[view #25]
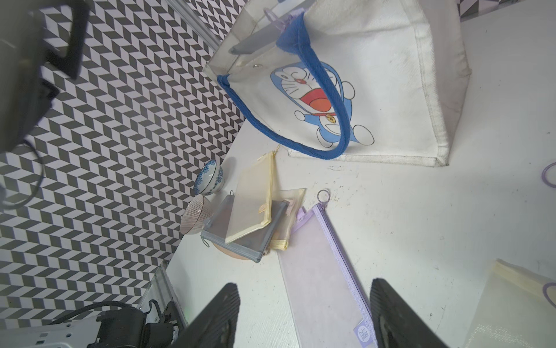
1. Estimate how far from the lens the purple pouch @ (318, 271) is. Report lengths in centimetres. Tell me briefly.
29.7 centimetres or so.
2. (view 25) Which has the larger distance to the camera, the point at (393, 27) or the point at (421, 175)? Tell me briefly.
That would be the point at (421, 175).
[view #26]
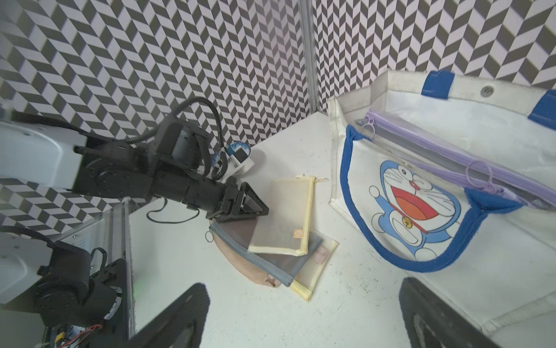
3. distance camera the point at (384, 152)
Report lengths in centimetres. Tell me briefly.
24.2 centimetres from the camera.
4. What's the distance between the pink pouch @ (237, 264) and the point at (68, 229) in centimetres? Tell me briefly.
Straight line: 53.2 centimetres.
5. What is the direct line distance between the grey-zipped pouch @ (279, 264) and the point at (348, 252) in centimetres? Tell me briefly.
About 13.6 centimetres.
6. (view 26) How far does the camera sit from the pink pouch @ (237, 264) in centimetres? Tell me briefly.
39.4 centimetres, roughly.
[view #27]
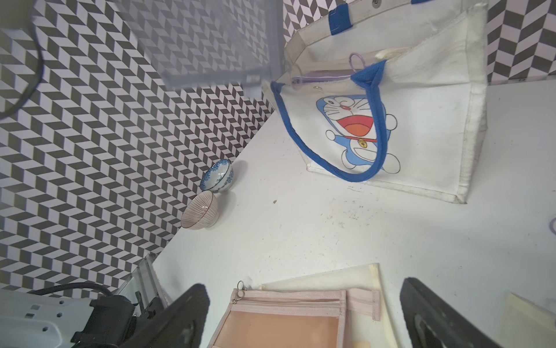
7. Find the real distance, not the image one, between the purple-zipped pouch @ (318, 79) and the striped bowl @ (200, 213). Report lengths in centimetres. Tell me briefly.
About 46.4 centimetres, straight-line.
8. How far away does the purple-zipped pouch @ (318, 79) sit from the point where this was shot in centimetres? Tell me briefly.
24.8 centimetres from the camera.
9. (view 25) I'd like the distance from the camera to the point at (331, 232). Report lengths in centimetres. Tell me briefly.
The point at (331, 232) sits about 31.0 centimetres away.
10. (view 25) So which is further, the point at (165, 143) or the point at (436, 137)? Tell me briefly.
It would be the point at (165, 143).
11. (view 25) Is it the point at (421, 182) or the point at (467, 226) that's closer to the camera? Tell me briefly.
The point at (467, 226) is closer to the camera.
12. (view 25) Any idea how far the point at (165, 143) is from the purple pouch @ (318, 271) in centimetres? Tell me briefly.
Roughly 59.2 centimetres.
